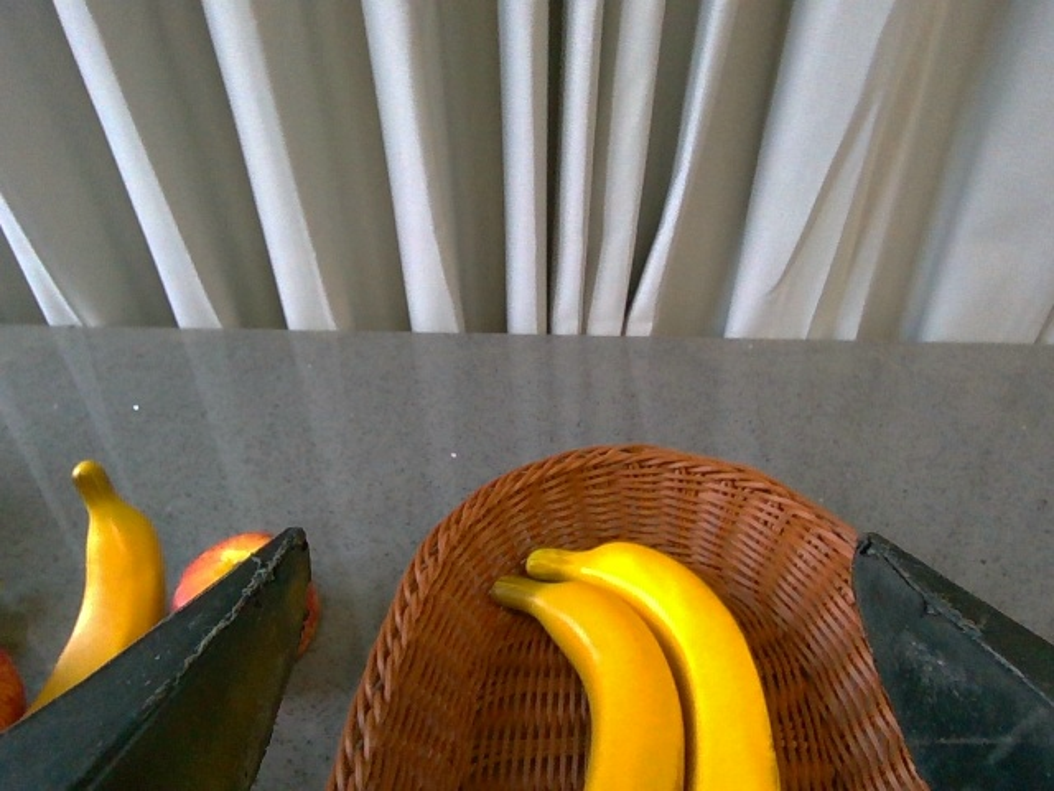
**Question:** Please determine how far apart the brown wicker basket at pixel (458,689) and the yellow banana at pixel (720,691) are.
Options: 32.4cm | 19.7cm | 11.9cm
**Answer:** 11.9cm

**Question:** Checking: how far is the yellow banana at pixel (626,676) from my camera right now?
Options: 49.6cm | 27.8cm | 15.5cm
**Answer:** 27.8cm

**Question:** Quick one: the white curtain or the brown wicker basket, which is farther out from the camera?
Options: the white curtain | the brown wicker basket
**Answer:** the white curtain

